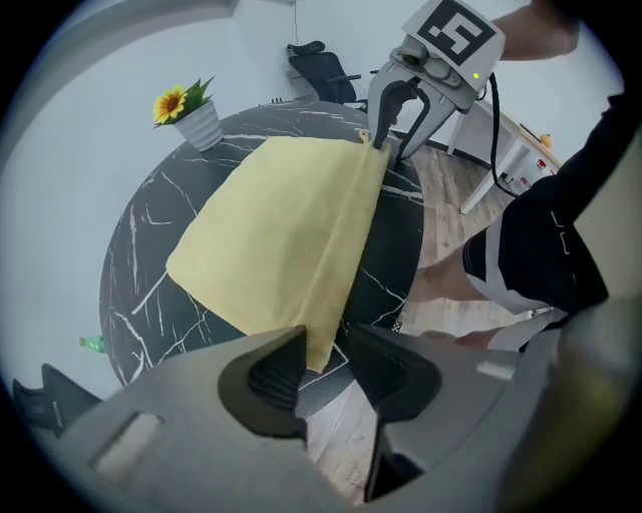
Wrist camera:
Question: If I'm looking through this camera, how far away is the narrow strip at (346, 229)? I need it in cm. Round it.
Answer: Its depth is about 13cm.

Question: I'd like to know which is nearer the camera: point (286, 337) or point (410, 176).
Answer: The nearer one is point (286, 337).

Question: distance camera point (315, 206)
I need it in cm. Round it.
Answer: Maybe 14cm.

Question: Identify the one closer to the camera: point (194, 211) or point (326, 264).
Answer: The nearer one is point (326, 264).

